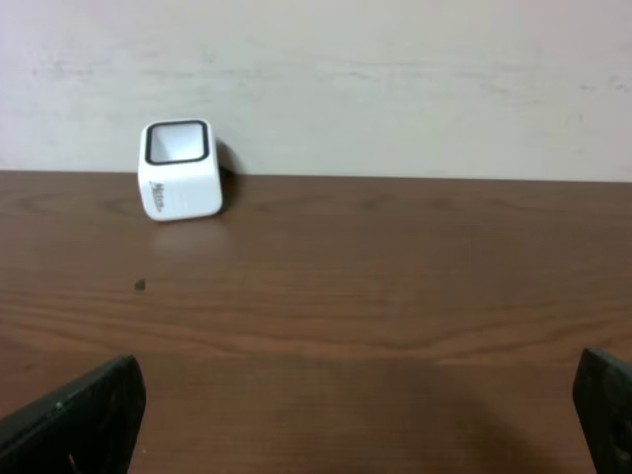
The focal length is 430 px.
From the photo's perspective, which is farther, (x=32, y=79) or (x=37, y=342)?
(x=32, y=79)

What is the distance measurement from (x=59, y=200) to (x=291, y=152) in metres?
0.30

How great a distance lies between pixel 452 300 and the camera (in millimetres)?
363

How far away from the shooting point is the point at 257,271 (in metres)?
0.42

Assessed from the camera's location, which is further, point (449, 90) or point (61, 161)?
point (61, 161)

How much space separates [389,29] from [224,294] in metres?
0.36

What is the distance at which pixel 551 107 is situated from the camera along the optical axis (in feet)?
1.70

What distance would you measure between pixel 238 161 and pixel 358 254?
271 millimetres

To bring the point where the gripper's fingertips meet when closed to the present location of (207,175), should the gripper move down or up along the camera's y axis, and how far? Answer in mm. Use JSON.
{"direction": "up", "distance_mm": 103}

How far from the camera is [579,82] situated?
0.50 meters

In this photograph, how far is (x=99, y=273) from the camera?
0.43 metres

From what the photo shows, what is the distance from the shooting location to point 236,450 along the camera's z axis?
26.0 cm

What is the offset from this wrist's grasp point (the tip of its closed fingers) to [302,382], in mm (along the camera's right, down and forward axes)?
(-17, 67, 205)

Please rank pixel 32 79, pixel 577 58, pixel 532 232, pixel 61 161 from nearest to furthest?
pixel 532 232 → pixel 577 58 → pixel 32 79 → pixel 61 161

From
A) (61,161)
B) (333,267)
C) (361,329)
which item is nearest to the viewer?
(361,329)

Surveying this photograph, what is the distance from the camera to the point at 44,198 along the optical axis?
1.919 ft

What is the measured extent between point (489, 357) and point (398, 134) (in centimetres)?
34.6

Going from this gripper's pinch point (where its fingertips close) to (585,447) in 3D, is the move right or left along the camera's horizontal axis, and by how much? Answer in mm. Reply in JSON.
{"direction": "right", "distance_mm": 153}

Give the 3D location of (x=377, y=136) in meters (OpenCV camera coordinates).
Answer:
(0.084, -0.136, 0.571)

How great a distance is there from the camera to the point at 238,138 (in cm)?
60.1

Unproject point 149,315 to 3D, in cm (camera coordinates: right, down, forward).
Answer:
(-13.9, 6.6, 37.2)

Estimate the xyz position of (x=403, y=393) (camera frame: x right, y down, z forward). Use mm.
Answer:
(60, 106, 285)

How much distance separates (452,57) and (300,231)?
0.924 feet

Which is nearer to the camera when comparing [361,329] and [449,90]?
[361,329]

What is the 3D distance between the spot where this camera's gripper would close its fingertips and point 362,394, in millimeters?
206

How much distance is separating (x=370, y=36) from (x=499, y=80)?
16.9cm

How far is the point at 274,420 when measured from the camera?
0.28 meters
